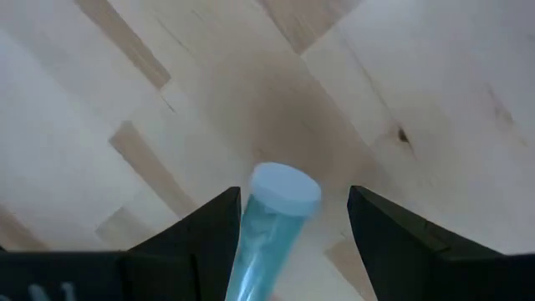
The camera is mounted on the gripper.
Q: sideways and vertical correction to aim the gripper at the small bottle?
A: left: 5 millimetres and down: 2 millimetres
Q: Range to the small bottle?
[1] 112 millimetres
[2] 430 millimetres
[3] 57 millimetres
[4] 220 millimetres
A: [1] 112 millimetres
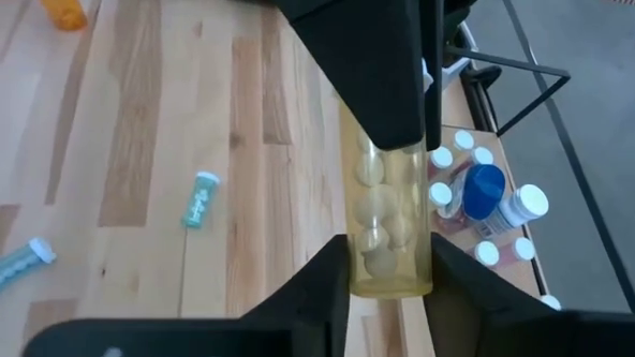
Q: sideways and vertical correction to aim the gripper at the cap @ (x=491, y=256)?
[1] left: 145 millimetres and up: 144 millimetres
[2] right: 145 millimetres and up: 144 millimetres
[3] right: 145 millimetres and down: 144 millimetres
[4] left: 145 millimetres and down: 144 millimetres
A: [3] right: 145 millimetres and down: 144 millimetres
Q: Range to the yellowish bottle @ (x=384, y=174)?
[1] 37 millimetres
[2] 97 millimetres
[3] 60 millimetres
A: [2] 97 millimetres
